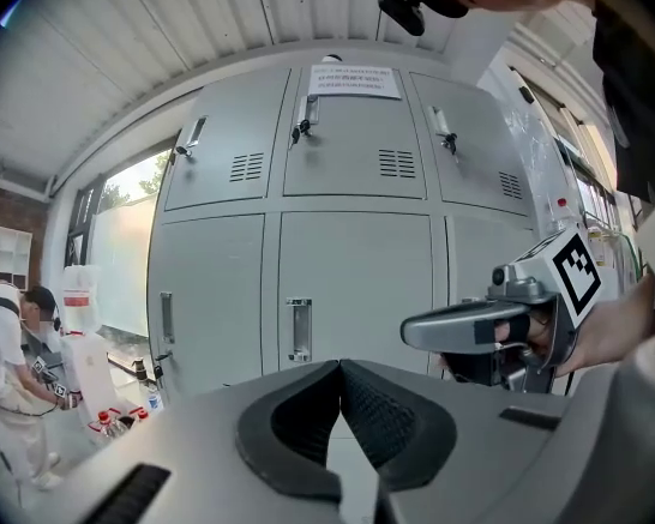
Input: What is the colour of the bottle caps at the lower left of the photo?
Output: Red
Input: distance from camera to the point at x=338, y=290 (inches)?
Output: roughly 11.2 inches
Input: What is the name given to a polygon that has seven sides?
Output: A polygon that has seven sides is called a heptagon.
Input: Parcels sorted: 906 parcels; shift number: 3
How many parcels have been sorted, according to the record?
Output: 906 parcels
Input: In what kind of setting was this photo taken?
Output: An indoor room with metal storage cabinets
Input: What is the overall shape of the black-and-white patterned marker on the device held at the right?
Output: Square
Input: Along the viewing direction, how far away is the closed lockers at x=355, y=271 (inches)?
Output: roughly 11.3 inches
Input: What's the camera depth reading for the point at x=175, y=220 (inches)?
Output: roughly 12.6 inches
